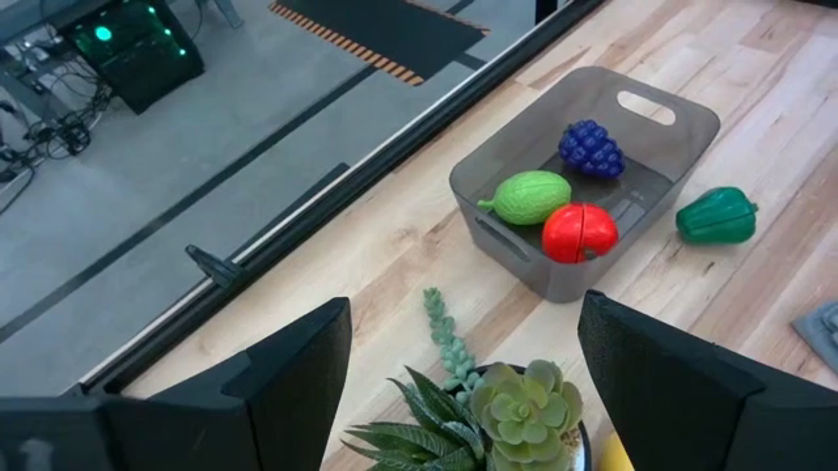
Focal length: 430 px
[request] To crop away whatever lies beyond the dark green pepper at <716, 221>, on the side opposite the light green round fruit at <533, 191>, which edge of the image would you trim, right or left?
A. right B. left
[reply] A. right
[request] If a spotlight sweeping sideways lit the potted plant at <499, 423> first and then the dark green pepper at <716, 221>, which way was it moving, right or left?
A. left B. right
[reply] B. right
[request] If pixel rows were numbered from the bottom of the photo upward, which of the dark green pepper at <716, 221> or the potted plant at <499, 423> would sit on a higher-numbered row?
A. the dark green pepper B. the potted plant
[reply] A. the dark green pepper
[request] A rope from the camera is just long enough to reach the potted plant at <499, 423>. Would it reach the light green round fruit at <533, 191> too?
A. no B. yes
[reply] A. no
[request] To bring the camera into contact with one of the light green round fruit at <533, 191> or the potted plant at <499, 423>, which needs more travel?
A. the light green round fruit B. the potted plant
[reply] A. the light green round fruit
